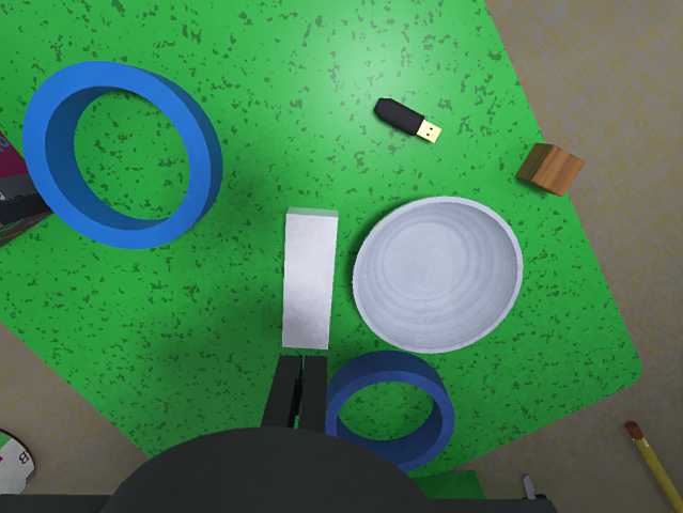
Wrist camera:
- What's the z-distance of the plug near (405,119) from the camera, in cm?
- 21.0 centimeters.
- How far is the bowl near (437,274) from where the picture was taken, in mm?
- 252 millimeters.
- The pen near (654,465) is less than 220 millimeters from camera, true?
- No.
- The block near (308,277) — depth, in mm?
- 234 millimeters.
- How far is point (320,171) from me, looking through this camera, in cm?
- 23.1 centimeters.
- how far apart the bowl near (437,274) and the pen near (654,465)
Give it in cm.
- 25.5 centimeters.
